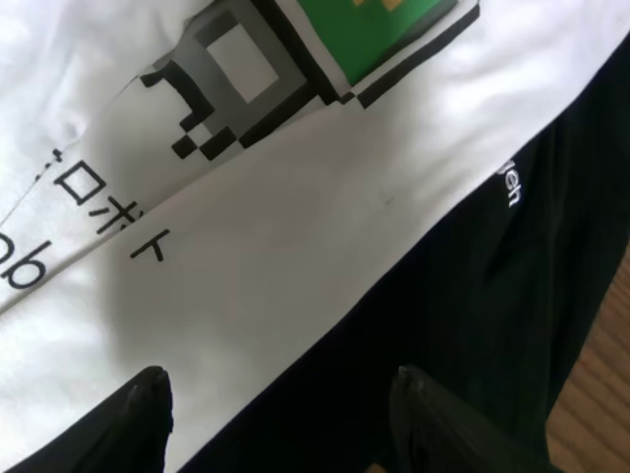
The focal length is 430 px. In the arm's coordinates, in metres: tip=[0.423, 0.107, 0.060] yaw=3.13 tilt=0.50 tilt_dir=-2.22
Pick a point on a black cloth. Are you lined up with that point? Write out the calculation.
Black cloth: at (516, 302)
Spot straight below the gripper: (232, 328)
Offset right in the image ~ 0.120 m
Offset up in the image ~ 0.002 m
Image right, in the arm's axes = (cos(yaw), sin(yaw)) = (cos(3.13), sin(3.13)) = (-1.000, 0.012)
Image up, in the arm's axes = (-sin(yaw), cos(yaw)) = (-0.012, -1.000)
Move = offset right * image right + offset up * image up = 0.120 * (-1.000, 0.012) + 0.002 * (-0.012, -1.000) = (-0.120, -0.001) m
Target = tip + move = (0.423, 0.107) + (-0.120, -0.001) = (0.303, 0.106) m
Length of the move = sqrt((-0.120)**2 + (-0.001)**2) = 0.120 m
Lined up (within 0.02 m)? 0.120 >= 0.02, so no
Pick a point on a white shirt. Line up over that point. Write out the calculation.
White shirt: at (252, 250)
Spot straight below the gripper: (232, 328)
Offset right in the image ~ 0.007 m
Offset up in the image ~ 0.026 m
Image right, in the arm's axes = (cos(yaw), sin(yaw)) = (cos(3.13), sin(3.13)) = (-1.000, 0.012)
Image up, in the arm's axes = (-sin(yaw), cos(yaw)) = (-0.012, -1.000)
Move = offset right * image right + offset up * image up = 0.007 * (-1.000, 0.012) + 0.026 * (-0.012, -1.000) = (-0.007, -0.026) m
Target = tip + move = (0.423, 0.107) + (-0.007, -0.026) = (0.416, 0.081) m
Length of the move = sqrt((-0.007)**2 + (-0.026)**2) = 0.027 m
Lined up to begin with (within 0.02 m)? 0.027 >= 0.02, so no
